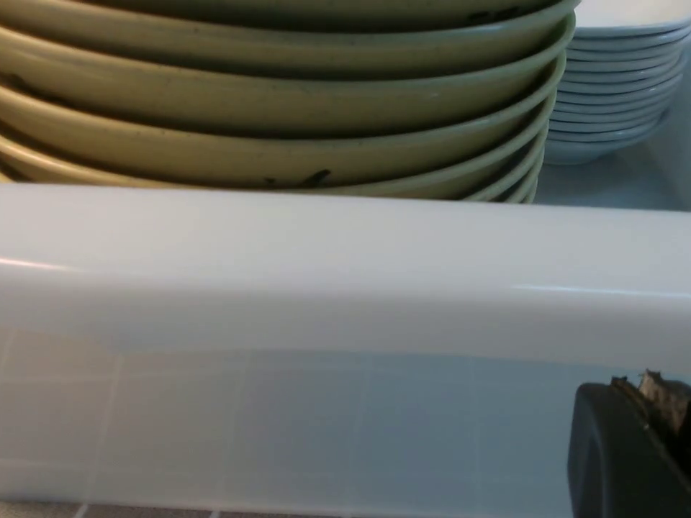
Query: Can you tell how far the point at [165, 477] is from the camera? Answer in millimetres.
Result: About 215 millimetres
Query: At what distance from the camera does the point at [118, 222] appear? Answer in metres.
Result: About 0.136 metres
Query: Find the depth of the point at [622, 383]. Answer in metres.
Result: About 0.109 metres
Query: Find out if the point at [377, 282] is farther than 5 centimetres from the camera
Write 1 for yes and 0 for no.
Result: 1
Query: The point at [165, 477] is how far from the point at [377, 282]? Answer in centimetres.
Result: About 12.9 centimetres
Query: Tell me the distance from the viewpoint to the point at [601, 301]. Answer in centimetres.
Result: About 11.9 centimetres
